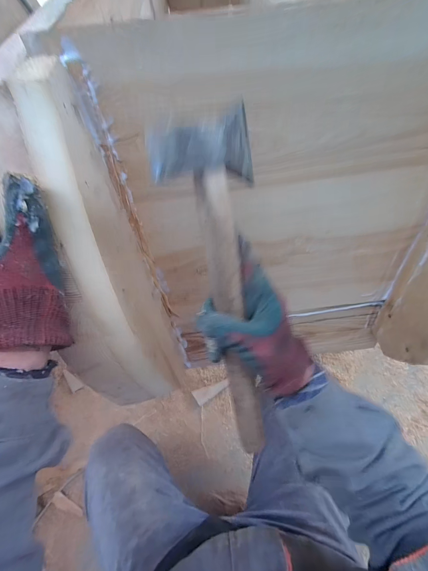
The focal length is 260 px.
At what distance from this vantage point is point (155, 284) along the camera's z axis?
381 millimetres

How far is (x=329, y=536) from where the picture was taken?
0.469 meters

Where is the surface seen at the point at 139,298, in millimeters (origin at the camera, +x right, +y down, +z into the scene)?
(-93, 16, 322)

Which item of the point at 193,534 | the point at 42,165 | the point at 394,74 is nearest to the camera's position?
the point at 42,165

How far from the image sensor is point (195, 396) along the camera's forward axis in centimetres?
86.7

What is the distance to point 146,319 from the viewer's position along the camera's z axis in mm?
332

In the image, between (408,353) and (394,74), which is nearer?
(394,74)

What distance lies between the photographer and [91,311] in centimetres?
26.6

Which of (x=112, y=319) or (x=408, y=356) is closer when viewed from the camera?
(x=112, y=319)

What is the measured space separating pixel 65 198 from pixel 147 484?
591mm

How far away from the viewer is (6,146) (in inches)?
8.33

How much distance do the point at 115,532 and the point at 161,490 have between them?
99 millimetres

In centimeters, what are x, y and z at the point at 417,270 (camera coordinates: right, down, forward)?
(30.0, -2.3, 37.8)

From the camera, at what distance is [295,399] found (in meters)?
0.296

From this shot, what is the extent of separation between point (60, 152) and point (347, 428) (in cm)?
40.4

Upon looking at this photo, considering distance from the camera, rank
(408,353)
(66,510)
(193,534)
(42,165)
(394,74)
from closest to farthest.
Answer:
(42,165), (394,74), (408,353), (193,534), (66,510)

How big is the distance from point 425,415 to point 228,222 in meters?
1.033

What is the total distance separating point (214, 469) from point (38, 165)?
902 millimetres

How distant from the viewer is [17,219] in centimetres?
20.1

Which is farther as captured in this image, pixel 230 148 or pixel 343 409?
pixel 343 409

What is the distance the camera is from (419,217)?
35.8 cm

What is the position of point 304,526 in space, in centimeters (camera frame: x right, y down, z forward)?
(17.3, 45.9, 49.0)

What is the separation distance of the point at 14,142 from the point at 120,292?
15.3cm
